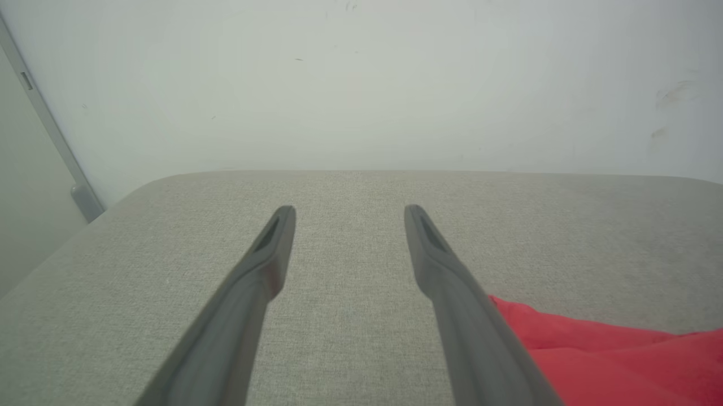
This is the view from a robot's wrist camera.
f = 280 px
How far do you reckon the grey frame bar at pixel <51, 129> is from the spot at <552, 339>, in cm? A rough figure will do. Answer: roughly 102 cm
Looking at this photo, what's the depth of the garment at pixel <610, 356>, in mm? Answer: Maybe 189 mm.
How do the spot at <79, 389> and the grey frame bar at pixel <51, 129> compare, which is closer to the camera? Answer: The nearer one is the spot at <79, 389>.
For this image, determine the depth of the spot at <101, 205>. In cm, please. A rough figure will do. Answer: The camera is 76 cm from the spot at <101, 205>.
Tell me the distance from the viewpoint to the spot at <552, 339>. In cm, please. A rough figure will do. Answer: Approximately 21 cm.
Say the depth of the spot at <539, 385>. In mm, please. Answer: The camera is 50 mm from the spot at <539, 385>.
